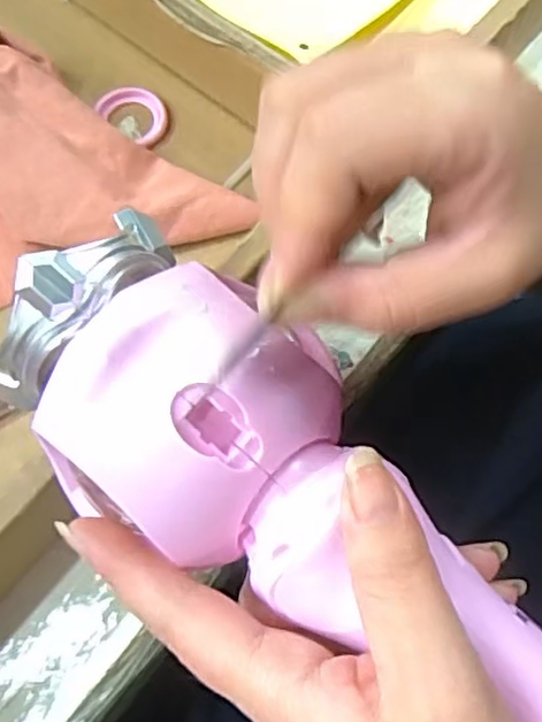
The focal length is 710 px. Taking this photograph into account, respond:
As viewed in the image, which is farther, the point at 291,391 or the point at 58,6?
the point at 58,6

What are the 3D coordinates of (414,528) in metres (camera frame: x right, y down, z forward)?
(0.037, 0.043, 0.183)

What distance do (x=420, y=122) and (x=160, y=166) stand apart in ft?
0.705

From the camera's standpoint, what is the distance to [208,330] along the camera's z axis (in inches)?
7.31

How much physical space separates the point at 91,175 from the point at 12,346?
130mm

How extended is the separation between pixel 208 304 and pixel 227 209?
155 mm

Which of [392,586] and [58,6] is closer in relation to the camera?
[392,586]

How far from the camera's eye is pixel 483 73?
0.154m

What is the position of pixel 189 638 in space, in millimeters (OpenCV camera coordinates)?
(-21, 71, 192)

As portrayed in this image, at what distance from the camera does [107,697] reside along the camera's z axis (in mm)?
289

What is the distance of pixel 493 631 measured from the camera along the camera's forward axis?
7.68 inches

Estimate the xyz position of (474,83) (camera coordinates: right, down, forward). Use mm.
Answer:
(46, -62, 153)

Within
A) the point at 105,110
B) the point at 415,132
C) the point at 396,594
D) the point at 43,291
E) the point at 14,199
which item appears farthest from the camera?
the point at 105,110

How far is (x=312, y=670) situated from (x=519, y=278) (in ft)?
0.368

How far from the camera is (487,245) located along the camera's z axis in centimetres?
17.1

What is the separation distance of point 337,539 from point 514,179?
10.3 cm

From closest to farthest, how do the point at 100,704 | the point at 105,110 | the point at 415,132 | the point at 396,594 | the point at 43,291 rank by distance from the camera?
the point at 415,132 → the point at 396,594 → the point at 43,291 → the point at 100,704 → the point at 105,110

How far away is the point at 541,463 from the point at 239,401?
261mm

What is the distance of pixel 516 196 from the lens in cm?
16.5

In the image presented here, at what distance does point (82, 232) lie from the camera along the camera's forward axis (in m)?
0.322

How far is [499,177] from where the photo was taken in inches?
6.36

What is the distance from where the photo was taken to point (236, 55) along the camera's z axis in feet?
1.042
